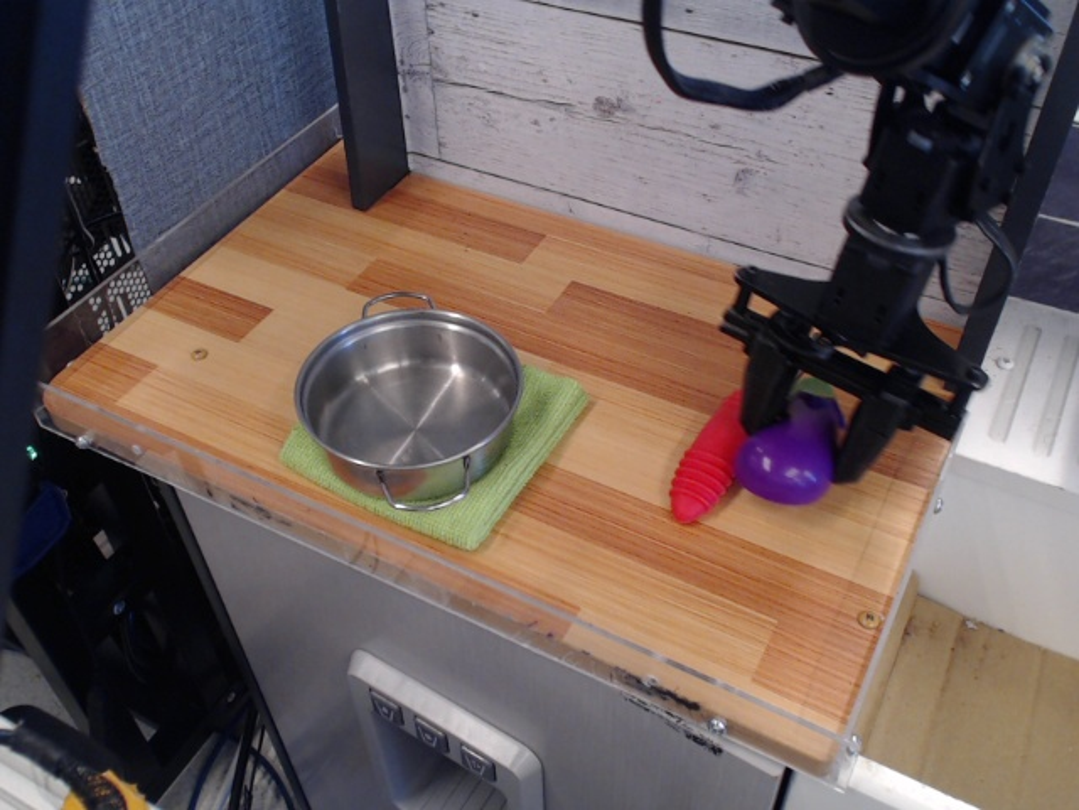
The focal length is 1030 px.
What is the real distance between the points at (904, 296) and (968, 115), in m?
0.068
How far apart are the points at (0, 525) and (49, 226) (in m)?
0.046
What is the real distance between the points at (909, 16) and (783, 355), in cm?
17.4
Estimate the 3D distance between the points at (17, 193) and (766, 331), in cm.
32.5
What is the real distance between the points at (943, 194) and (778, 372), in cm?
9.8
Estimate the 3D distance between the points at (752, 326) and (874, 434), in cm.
6.5
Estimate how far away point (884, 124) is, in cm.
36.1
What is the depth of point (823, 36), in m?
0.273
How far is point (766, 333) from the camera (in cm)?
41.1
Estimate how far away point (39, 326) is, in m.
0.136
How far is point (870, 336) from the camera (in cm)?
38.7
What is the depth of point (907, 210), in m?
0.355
